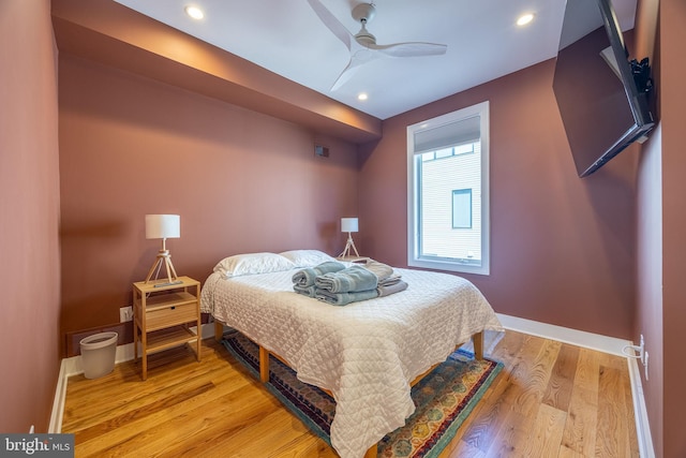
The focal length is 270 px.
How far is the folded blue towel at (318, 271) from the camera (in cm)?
189.3
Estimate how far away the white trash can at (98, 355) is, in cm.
201.0
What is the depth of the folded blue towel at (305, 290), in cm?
178.7
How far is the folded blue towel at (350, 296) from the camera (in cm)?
166.3
